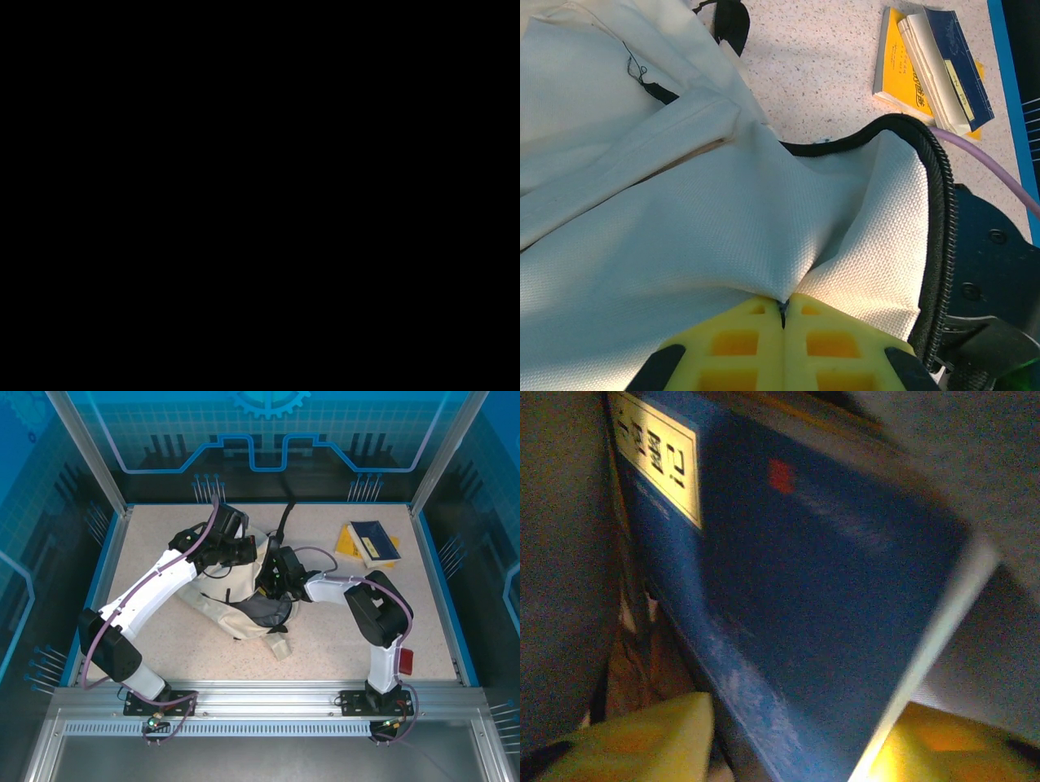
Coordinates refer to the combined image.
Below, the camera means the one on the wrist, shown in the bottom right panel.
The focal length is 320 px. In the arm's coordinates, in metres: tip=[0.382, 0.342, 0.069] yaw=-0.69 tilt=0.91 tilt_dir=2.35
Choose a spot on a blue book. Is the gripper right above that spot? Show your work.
Blue book: at (821, 578)
Going straight down, the gripper lands at: (799, 700)
Error right in the image ≈ 0.011 m
Error up in the image ≈ 0.043 m
Image right, in the arm's axes = (cos(yaw), sin(yaw)) = (cos(-0.69), sin(-0.69)) = (0.771, -0.637)
Image up, in the arm's axes = (-sin(yaw), cos(yaw)) = (0.637, 0.771)
Move = error right · image right + error up · image up = 0.011 · (0.771, -0.637) + 0.043 · (0.637, 0.771) = (0.036, 0.026) m
New position = tip + move = (0.382, 0.342) + (0.036, 0.026) = (0.418, 0.368) m
Distance to move = √(0.036² + 0.026²) = 0.044 m
Lined up (within 0.02 m)? 0.044 ≥ 0.02, so no
